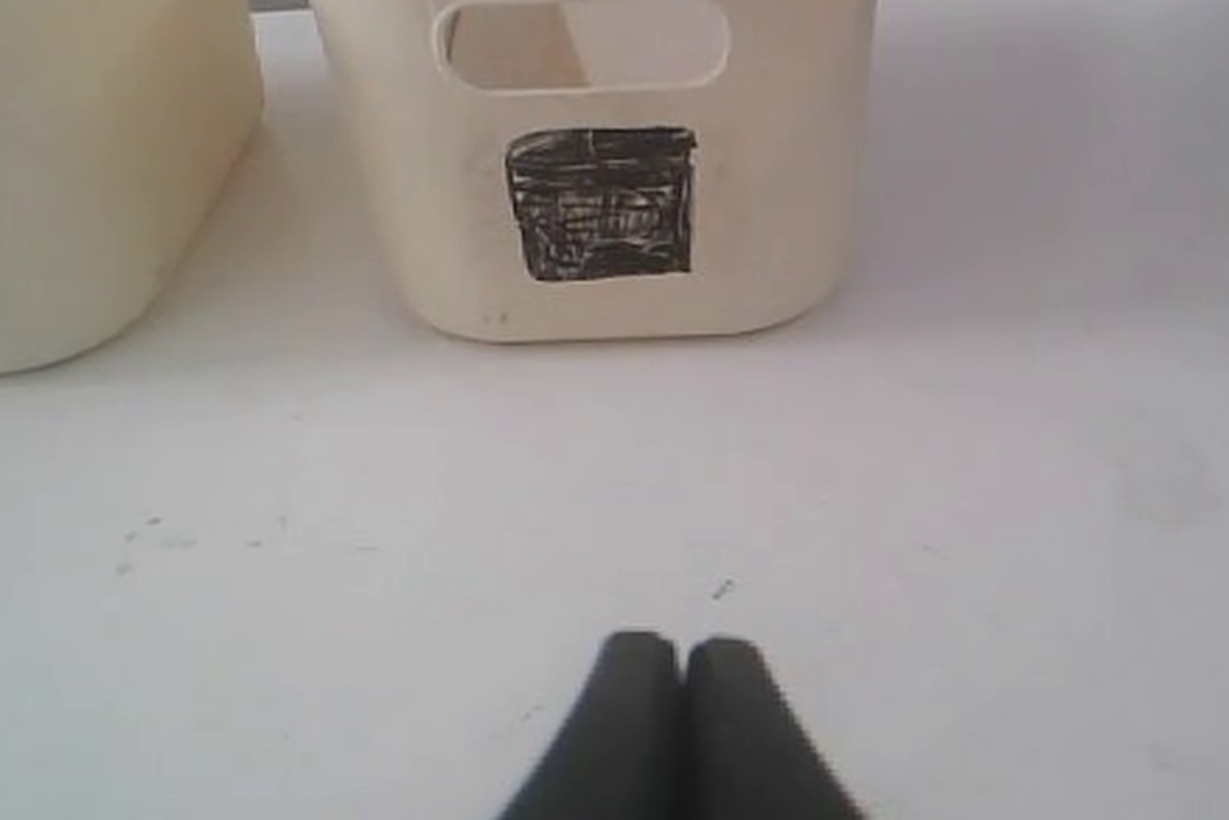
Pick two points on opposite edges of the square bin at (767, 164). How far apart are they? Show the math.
Physical size ≈ 15.4 cm
Opposite edges: (324, 42), (871, 42)
Size in the image = 871 - 324 = 547 px
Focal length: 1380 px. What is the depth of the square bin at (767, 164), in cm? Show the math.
Depth = focal length · physical size / size in the image = 1380 · 15.4 / 547 = 38.9 cm
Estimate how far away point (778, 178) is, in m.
0.404
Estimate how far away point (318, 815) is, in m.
0.310
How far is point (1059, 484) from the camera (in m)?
0.380
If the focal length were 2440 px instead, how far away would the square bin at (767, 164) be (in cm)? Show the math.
Depth = focal length · physical size / size in the image = 2440 · 15.4 / 547 = 68.7 cm
